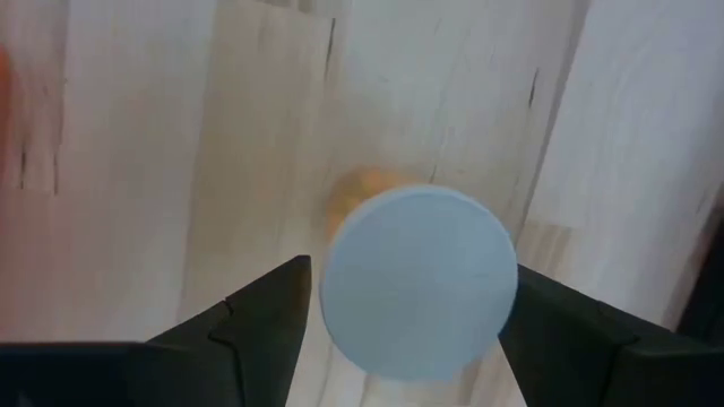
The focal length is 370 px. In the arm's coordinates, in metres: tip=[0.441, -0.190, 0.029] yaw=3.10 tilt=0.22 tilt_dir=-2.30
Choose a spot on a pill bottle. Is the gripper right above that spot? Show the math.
Pill bottle: at (419, 280)
Going straight down, the gripper lands at: (399, 268)
Offset right in the image ≈ -0.002 m
Offset up in the image ≈ 0.008 m (measured in the arm's xy plane; from this camera angle, the point appears below the landing spot)
Image right, in the arm's axes = (cos(yaw), sin(yaw)) = (cos(3.10), sin(3.10)) = (-0.999, 0.042)
Image up, in the arm's axes = (-sin(yaw), cos(yaw)) = (-0.042, -0.999)
Move = offset right * image right + offset up * image up = -0.002 * (-0.999, 0.042) + 0.008 * (-0.042, -0.999) = (0.002, -0.008) m
Target = tip + move = (0.441, -0.190) + (0.002, -0.008) = (0.443, -0.198) m
Length of the move = sqrt(0.002^2 + (-0.008)^2) = 0.008 m
Lined up (within 0.02 m)? 0.008 < 0.02, so yes
